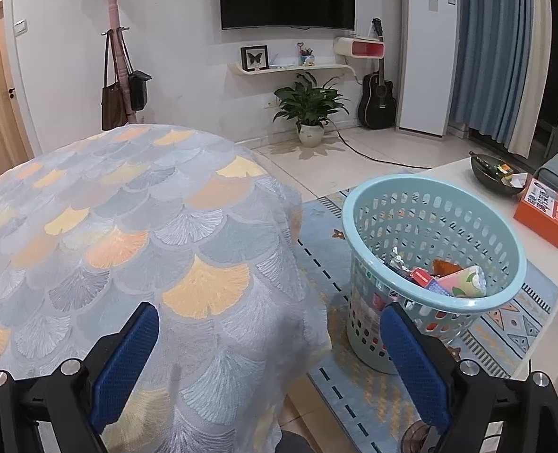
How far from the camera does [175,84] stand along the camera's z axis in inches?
61.87

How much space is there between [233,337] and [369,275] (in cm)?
21.1

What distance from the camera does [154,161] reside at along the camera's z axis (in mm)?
308

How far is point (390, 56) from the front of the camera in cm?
219.5

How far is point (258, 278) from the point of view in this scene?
0.582ft

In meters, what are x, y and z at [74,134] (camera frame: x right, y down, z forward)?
(-1.256, -0.571, 1.397)

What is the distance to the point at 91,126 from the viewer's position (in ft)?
4.699

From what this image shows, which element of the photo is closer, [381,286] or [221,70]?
[381,286]

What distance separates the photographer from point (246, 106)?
1.899m

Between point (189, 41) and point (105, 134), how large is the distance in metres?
1.462

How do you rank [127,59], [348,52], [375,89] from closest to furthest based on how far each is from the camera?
[127,59], [348,52], [375,89]

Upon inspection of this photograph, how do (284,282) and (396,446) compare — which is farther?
(396,446)

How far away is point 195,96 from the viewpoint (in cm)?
168.4

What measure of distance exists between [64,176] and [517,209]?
3.866 feet

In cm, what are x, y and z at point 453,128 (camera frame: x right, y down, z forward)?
(174.6, -98.2, 239.6)

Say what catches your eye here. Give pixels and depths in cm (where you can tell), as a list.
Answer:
- orange box [543,210]
- light blue plastic basket [433,225]: 45.1 cm
- dark bowl [497,171]: 86.5 cm

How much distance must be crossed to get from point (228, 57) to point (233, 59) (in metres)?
0.038

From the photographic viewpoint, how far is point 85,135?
56.67 inches
